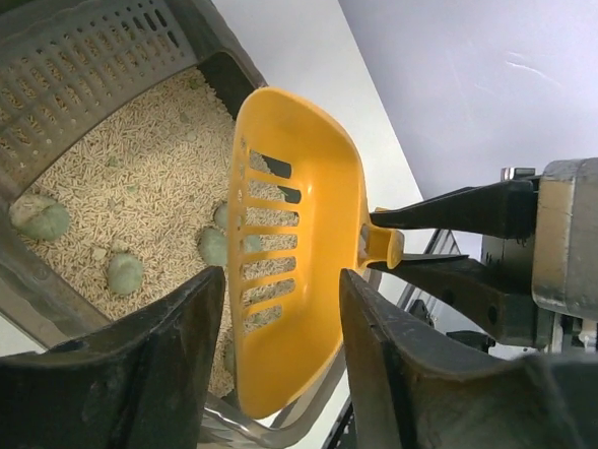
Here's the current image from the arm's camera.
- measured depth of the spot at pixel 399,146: 680 mm.
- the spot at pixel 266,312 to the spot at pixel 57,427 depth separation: 130 mm.
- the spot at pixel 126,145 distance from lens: 316 mm.
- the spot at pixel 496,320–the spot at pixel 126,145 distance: 287 mm.
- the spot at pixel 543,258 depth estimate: 107 mm.
